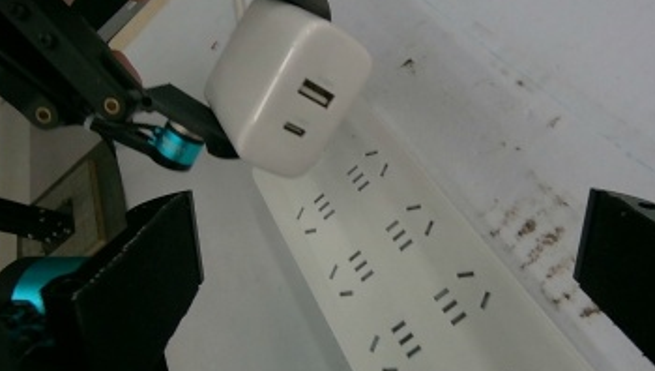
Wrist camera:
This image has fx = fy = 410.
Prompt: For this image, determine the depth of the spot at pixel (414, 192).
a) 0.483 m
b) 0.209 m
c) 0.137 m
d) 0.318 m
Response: b) 0.209 m

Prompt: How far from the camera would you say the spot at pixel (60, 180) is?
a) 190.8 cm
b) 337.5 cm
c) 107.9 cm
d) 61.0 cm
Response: a) 190.8 cm

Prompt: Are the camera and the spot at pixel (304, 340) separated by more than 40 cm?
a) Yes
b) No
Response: b) No

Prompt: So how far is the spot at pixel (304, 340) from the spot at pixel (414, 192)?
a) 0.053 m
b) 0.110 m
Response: b) 0.110 m

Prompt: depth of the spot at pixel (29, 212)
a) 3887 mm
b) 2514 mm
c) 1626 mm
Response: c) 1626 mm

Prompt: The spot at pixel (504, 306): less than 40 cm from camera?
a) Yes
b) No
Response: a) Yes

